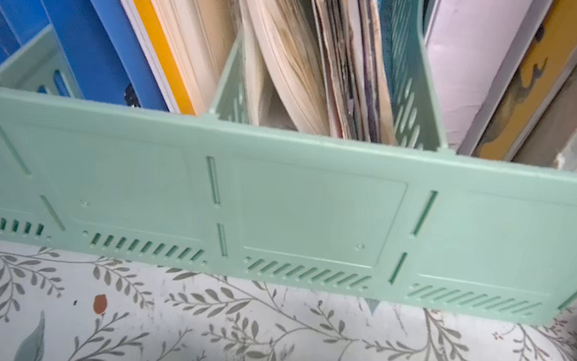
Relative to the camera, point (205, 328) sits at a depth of 164mm.
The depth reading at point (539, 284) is 149mm.
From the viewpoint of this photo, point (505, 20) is 164mm away.
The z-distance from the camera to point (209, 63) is 175mm.
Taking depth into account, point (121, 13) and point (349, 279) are 147mm apart.
